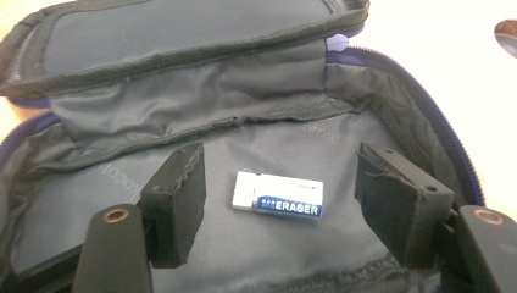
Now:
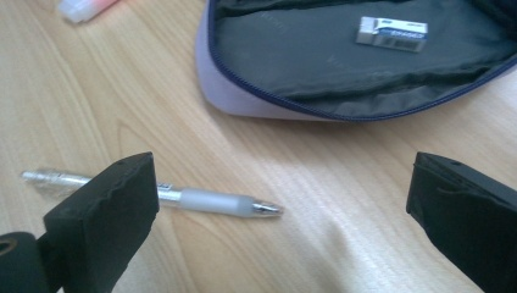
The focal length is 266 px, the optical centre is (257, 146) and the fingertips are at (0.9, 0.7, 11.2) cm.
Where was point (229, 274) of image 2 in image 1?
out of view
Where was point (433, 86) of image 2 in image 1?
out of view
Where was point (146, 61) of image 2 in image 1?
out of view
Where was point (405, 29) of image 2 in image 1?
[293, 199]
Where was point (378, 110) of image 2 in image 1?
out of view
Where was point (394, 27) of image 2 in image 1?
[278, 195]
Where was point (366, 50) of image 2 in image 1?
[246, 224]
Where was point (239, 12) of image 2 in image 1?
[68, 170]
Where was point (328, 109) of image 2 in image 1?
out of view
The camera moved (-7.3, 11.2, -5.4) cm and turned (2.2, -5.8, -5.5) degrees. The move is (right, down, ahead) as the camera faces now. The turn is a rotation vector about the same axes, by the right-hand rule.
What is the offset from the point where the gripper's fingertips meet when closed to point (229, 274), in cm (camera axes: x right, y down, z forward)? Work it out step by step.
In image 1: out of view, so can't triangulate
Depth by eye ≈ 13.0 cm
Right of the camera = (x - centre x) · depth / focal length = (229 - 257) · 13.0 / 266 = -1.4 cm
Down from the camera = (y - centre y) · depth / focal length = (274 - 146) · 13.0 / 266 = 6.3 cm
From the fingertips = (right, down, depth) - fingertips = (-1.4, 6.3, 13.0) - (0.9, 0.7, 11.2) = (-2.3, 5.6, 1.8) cm
If I closed now, would that point be between the fingertips? no
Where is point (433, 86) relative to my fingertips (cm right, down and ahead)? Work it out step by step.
In image 1: out of view, so can't triangulate
Depth by eye ≈ 16.2 cm
Right of the camera = (x - centre x) · depth / focal length = (433 - 257) · 16.2 / 266 = 10.7 cm
Down from the camera = (y - centre y) · depth / focal length = (86 - 146) · 16.2 / 266 = -3.7 cm
From the fingertips = (right, down, depth) - fingertips = (10.7, -3.7, 16.2) - (0.9, 0.7, 11.2) = (9.8, -4.4, 5.0) cm
If I closed now, would that point be between the fingertips? no
